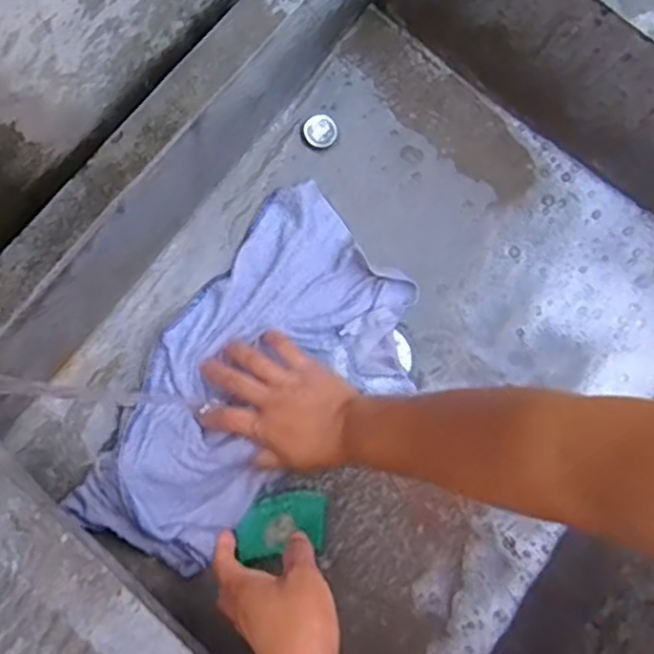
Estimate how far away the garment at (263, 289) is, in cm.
62.9
